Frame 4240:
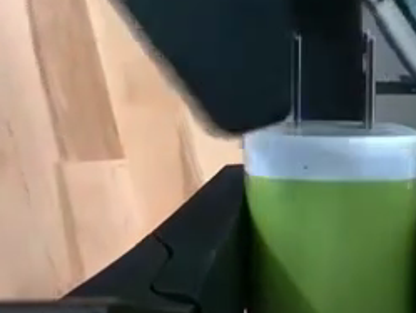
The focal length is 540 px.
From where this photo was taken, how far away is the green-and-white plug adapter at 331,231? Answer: 8.3 centimeters.
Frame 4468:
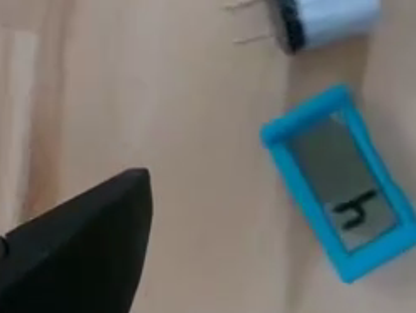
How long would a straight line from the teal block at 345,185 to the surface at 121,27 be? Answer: 10.2 centimeters.
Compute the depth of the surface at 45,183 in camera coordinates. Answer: 21.1 centimeters.
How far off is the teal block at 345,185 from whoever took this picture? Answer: 19.1 centimeters.
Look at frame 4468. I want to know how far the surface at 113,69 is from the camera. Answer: 20.7 centimeters.
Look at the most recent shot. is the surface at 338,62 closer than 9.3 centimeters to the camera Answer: No.
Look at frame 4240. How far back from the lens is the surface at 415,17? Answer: 259.0 centimeters.
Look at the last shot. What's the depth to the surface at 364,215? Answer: 19.1 centimeters.
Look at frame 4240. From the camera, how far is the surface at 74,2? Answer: 42.6 centimeters.
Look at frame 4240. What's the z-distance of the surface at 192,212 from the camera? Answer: 8.6 centimeters.
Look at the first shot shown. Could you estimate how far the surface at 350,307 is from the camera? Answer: 8.5 centimeters.
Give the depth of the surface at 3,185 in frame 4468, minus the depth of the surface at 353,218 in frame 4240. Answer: 13.0 centimeters.
